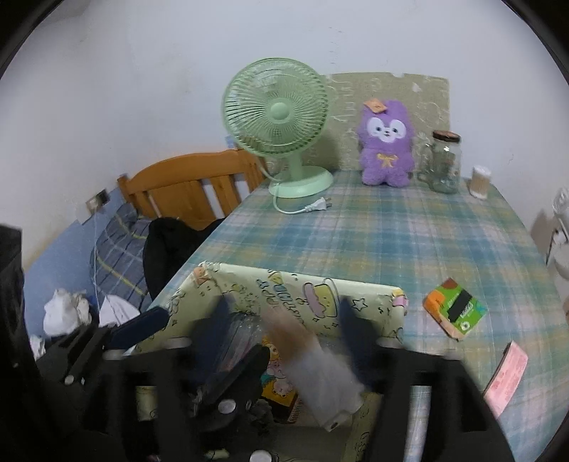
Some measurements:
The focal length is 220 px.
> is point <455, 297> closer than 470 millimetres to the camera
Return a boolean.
True
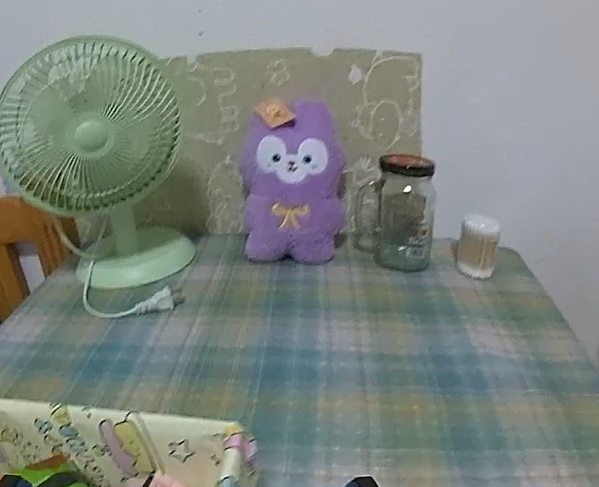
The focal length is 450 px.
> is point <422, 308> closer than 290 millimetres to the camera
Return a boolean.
False
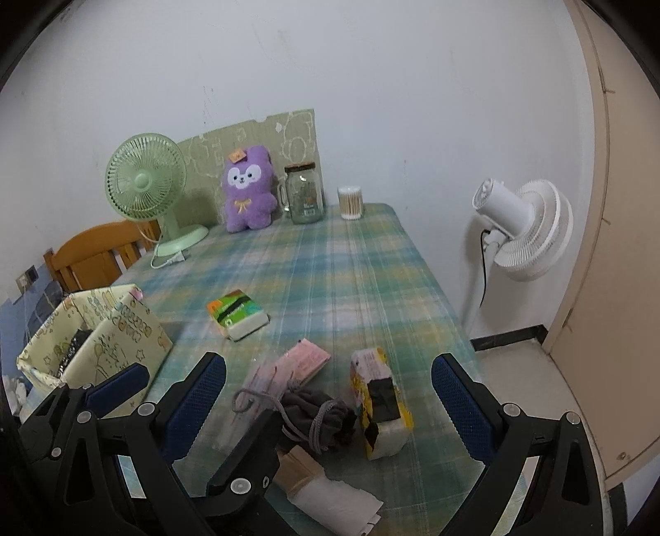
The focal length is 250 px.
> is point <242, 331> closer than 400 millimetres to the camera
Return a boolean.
True
